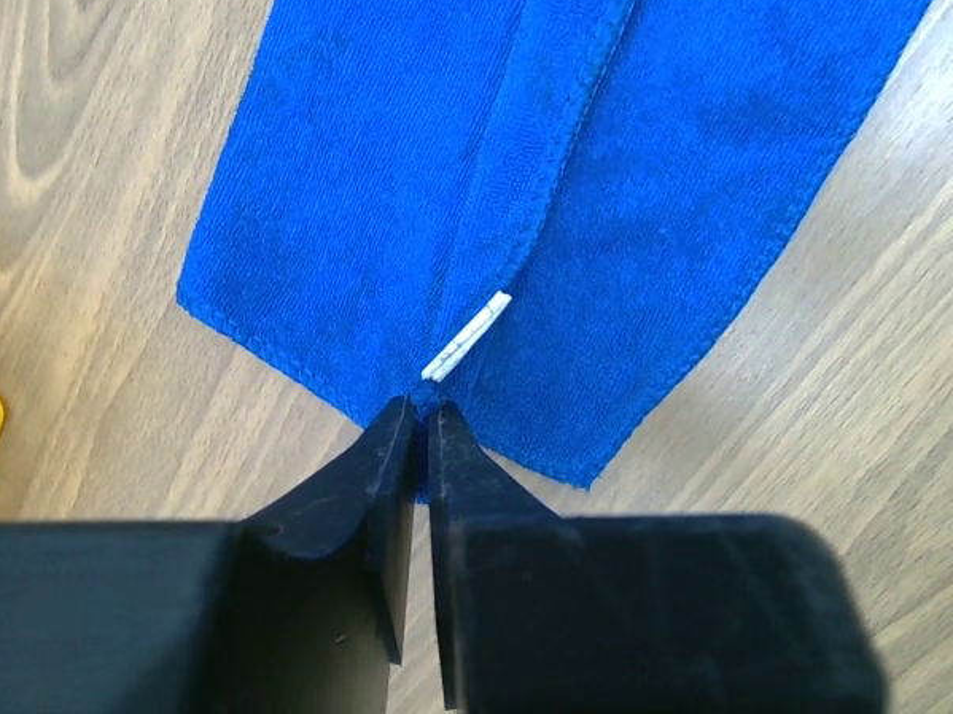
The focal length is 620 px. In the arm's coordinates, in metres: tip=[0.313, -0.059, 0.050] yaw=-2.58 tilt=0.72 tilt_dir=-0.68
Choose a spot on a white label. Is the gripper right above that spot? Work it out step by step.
White label: pixel (468, 337)
Spot straight below the gripper: (453, 380)
Error right in the picture ≈ 0.007 m
Error up in the picture ≈ 0.015 m
Picture right, in the arm's axes = (cos(yaw), sin(yaw)) = (cos(-2.58), sin(-2.58)) = (-0.846, -0.533)
Picture up, in the arm's axes = (-sin(yaw), cos(yaw)) = (0.533, -0.846)
Move = error right * picture right + error up * picture up = 0.007 * (-0.846, -0.533) + 0.015 * (0.533, -0.846) = (0.002, -0.016) m
New position = tip + move = (0.313, -0.059) + (0.002, -0.016) = (0.315, -0.075) m
Length of the move = sqrt(0.002^2 + (-0.016)^2) = 0.016 m
Lined up (within 0.02 m)? 0.016 < 0.02, so yes
